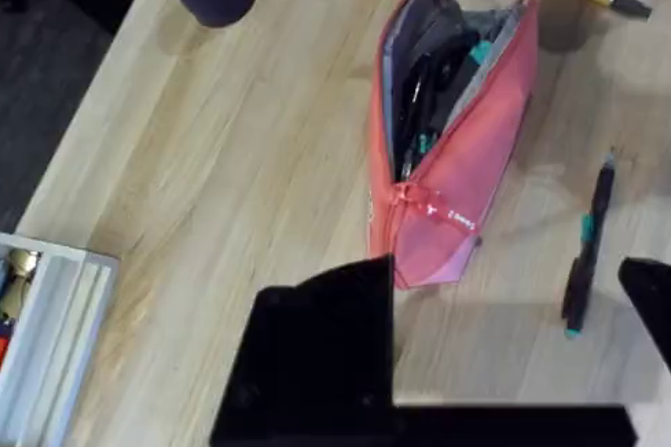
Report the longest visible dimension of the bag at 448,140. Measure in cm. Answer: 22.1 centimeters
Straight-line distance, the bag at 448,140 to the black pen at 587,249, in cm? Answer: 13.8 centimeters
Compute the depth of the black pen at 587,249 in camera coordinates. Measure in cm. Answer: 37.9 centimeters
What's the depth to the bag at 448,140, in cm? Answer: 34.2 centimeters
